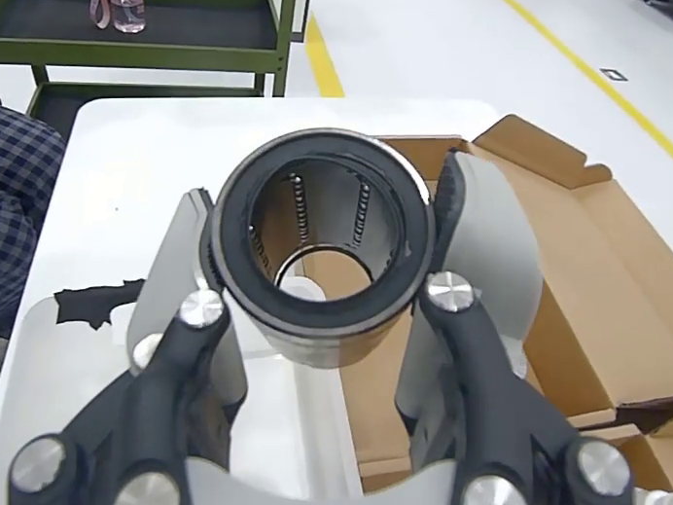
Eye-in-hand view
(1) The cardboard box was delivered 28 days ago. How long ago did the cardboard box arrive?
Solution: 28 days ago
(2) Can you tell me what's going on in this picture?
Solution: A robotic gripper is holding a hollow metal cylinder with a dark rim above a white table and an open cardboard box.
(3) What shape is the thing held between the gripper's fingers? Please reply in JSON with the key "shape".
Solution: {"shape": "hollow cylinder"}
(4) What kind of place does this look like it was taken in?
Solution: A workshop or factory floor
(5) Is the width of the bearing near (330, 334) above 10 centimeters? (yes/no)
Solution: no
